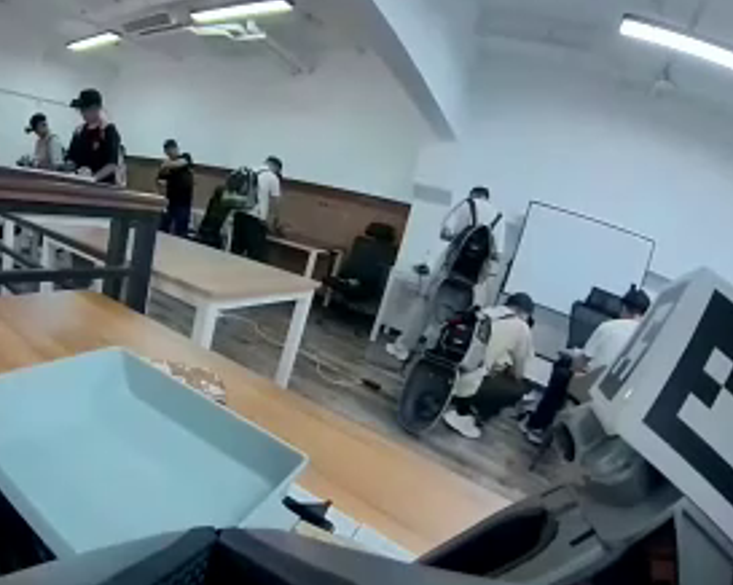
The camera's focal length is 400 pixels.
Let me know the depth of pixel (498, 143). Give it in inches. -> Close to 161.5 inches.
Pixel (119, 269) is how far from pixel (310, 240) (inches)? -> Roughly 150.7 inches in a straight line.
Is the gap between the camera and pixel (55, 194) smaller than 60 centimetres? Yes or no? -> No.
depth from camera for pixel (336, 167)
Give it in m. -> Approximately 4.762 metres.
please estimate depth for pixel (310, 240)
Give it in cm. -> Estimated at 480.9 centimetres.
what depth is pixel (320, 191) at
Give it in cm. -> That's 487.4 centimetres.
